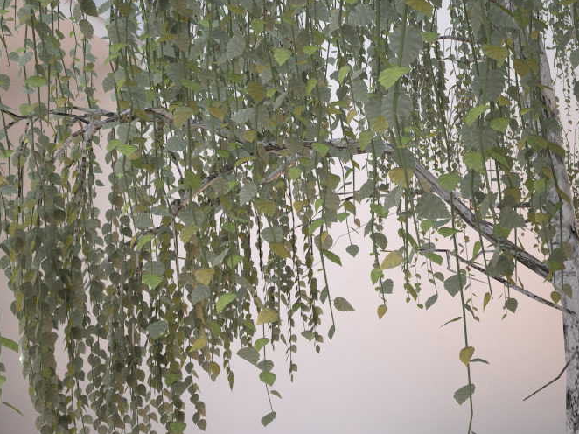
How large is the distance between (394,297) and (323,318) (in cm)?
42

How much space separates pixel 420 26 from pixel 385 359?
7.15 ft

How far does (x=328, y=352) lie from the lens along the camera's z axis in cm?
421

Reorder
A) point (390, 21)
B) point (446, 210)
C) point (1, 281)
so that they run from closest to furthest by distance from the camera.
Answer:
point (446, 210) < point (390, 21) < point (1, 281)

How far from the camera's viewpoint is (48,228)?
1311 mm

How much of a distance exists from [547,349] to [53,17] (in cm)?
300

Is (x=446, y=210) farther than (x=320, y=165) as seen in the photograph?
No

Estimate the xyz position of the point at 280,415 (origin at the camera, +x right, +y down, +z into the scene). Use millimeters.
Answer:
(-52, 1104, 4269)

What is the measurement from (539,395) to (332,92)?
2.07m

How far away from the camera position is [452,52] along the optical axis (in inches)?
164

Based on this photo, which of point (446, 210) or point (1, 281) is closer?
point (446, 210)

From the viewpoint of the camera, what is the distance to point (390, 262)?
68 centimetres

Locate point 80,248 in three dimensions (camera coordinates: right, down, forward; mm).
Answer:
(-314, 56, 1333)

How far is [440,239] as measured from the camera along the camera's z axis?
4063 millimetres

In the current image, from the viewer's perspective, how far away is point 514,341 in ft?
12.6

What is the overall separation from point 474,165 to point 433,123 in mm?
1414

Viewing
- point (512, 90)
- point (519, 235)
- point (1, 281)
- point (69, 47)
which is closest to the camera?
point (512, 90)

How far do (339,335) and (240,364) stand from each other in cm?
58

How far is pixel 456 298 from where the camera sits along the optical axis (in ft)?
13.1

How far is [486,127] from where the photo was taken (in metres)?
0.64

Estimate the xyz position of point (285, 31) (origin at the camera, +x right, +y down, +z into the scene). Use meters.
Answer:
(0.00, -0.20, 0.85)

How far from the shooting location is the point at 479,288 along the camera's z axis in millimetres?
3949

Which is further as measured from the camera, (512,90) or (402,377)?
(402,377)
